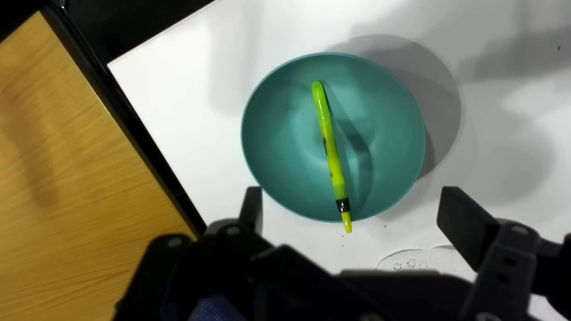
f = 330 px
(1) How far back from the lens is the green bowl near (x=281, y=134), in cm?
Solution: 37.0 cm
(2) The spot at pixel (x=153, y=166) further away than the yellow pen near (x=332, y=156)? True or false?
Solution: True
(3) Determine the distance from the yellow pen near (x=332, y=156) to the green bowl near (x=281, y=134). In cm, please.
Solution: 6.4 cm
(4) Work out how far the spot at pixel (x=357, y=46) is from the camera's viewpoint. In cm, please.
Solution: 32.7 cm
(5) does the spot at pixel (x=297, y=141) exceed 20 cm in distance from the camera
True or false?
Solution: True
